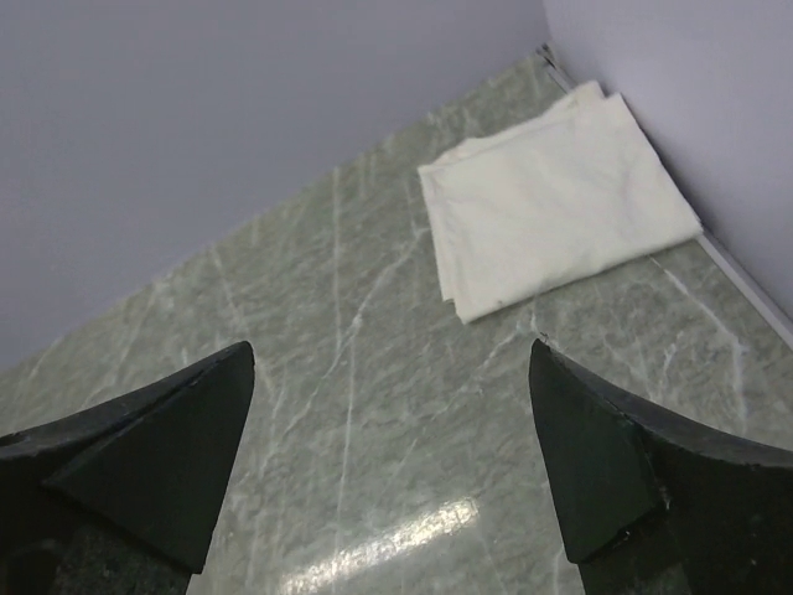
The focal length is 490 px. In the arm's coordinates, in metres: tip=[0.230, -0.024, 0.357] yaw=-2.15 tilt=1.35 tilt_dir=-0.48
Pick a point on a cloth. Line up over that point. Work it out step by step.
Cloth: at (540, 205)
Spot straight below the gripper: (561, 472)
Gap right in the picture ≈ 0.017 m (measured in the arm's xy plane; from this camera angle, the point appears left of the landing spot)
Gap up in the picture ≈ 0.282 m
Picture right, in the arm's axes = (cos(yaw), sin(yaw)) = (cos(-2.15), sin(-2.15)) = (-0.547, -0.837)
Picture up, in the arm's axes = (-sin(yaw), cos(yaw)) = (0.837, -0.547)
Move = gap right × picture right + gap up × picture up = 0.017 × (-0.547, -0.837) + 0.282 × (0.837, -0.547) = (0.227, -0.168) m
New position = tip + move = (0.230, -0.024) + (0.227, -0.168) = (0.457, -0.192) m
Length of the move = √(0.227² + (-0.168)²) = 0.282 m
Lined up before moving (within 0.02 m)? 0.282 ≥ 0.02, so no
